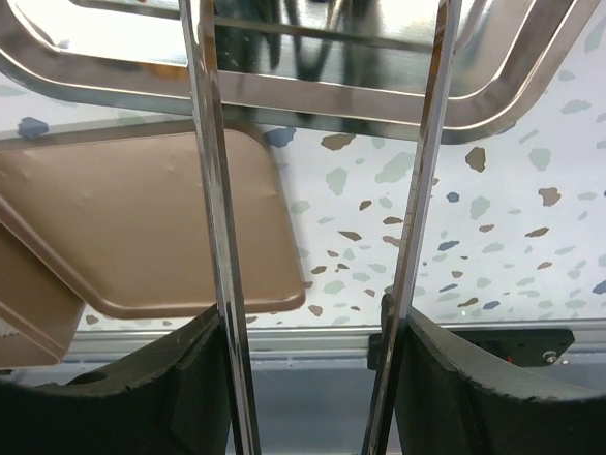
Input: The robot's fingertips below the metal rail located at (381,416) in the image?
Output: no
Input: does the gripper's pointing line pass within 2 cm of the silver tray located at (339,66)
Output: no
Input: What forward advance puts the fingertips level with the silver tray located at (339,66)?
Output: about 0.109 m
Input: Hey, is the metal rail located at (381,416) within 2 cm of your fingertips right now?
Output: no
